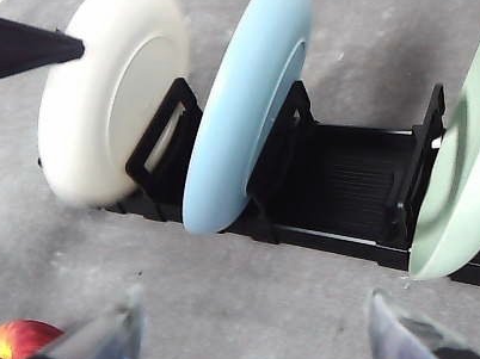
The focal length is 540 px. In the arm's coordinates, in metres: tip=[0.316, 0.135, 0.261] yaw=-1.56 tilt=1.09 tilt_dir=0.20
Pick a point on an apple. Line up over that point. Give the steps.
Apple: pixel (13, 340)
Where the gripper would land: below the picture
Offset right in the picture ≈ -0.253 m
Offset up in the picture ≈ 0.109 m
Picture right, in the arm's axes = (cos(yaw), sin(yaw)) = (cos(-1.56), sin(-1.56)) = (0.011, -1.000)
Picture up, in the arm's axes = (-sin(yaw), cos(yaw)) = (1.000, 0.011)
Move = offset right × picture right + offset up × picture up = -0.253 × (0.011, -1.000) + 0.109 × (1.000, 0.011) = (0.106, 0.254) m
New position = tip + move = (0.316, 0.135) + (0.106, 0.254) = (0.422, 0.389) m
Length of the move = √(0.106² + 0.254²) = 0.275 m
Already lined up (within 0.02 m)? 0.275 ≥ 0.02, so no
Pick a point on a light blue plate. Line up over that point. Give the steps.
Light blue plate: pixel (263, 60)
Where the gripper would land: below the picture
Offset right in the picture ≈ -0.018 m
Offset up in the picture ≈ 0.190 m
Picture right, in the arm's axes = (cos(yaw), sin(yaw)) = (cos(-1.56), sin(-1.56)) = (0.011, -1.000)
Picture up, in the arm's axes = (-sin(yaw), cos(yaw)) = (1.000, 0.011)
Move = offset right × picture right + offset up × picture up = -0.018 × (0.011, -1.000) + 0.190 × (1.000, 0.011) = (0.190, 0.020) m
New position = tip + move = (0.316, 0.135) + (0.190, 0.020) = (0.506, 0.155) m
Length of the move = √(0.190² + 0.020²) = 0.191 m
Already lined up (within 0.02 m)? 0.191 ≥ 0.02, so no
